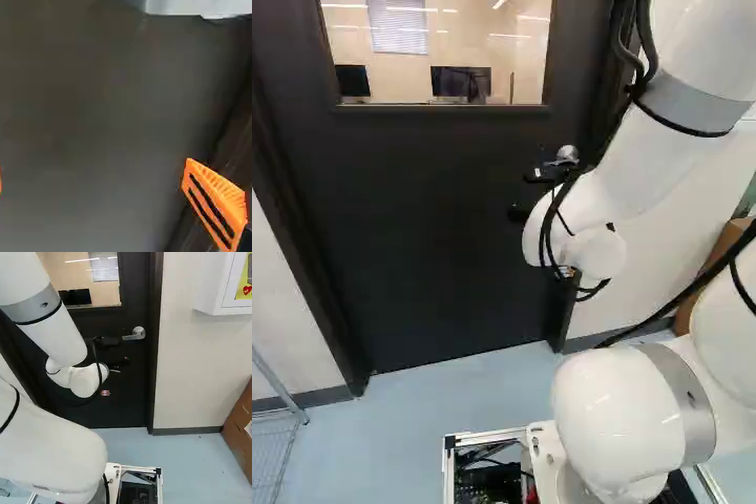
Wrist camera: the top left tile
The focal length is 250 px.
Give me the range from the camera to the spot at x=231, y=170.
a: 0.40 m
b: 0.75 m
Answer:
a
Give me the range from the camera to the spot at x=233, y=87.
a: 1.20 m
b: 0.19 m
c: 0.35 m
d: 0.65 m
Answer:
c
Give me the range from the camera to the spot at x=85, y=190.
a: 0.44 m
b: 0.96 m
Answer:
a
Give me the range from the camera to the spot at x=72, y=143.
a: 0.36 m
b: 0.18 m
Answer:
a
